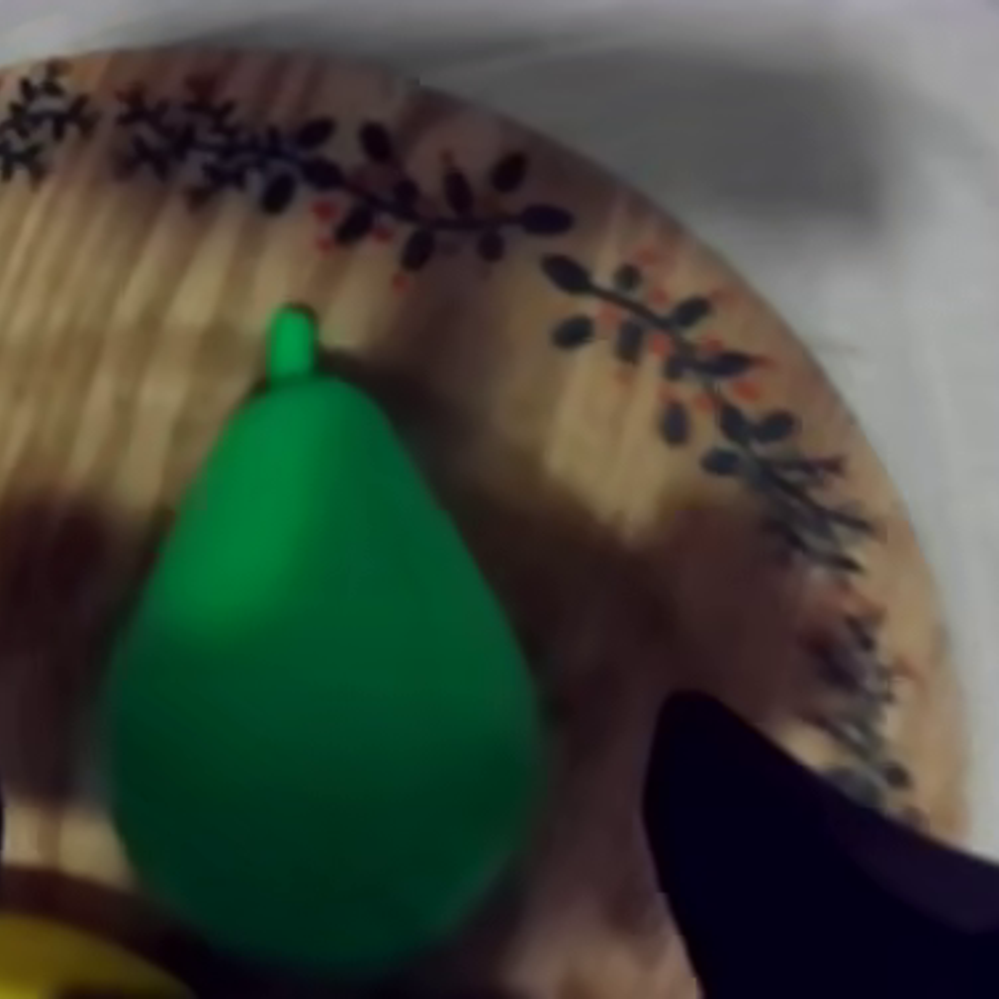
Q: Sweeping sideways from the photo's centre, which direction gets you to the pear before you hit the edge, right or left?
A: left
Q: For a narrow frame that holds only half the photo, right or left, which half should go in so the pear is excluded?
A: right
